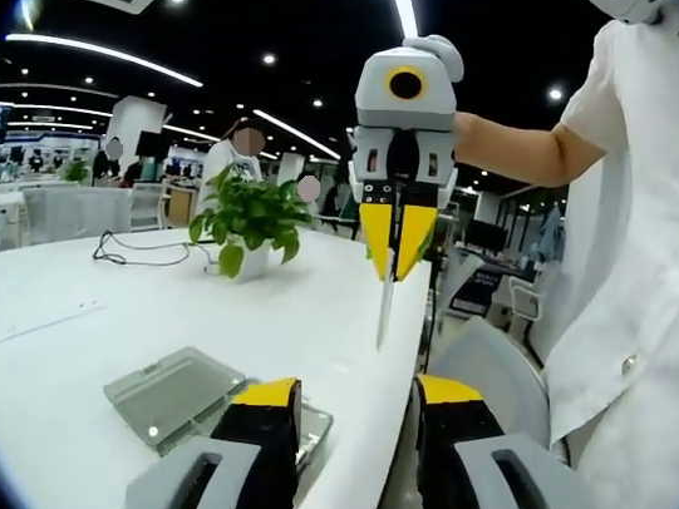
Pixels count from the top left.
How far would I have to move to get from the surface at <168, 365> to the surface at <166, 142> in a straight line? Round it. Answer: 156 in
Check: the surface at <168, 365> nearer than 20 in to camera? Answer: yes
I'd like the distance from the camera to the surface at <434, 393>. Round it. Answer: 3 in
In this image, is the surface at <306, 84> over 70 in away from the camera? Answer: yes
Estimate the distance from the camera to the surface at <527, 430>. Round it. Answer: 6 in
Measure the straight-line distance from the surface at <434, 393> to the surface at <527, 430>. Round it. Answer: 7 in
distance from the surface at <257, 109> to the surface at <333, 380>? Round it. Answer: 218 in
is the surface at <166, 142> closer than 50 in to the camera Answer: no
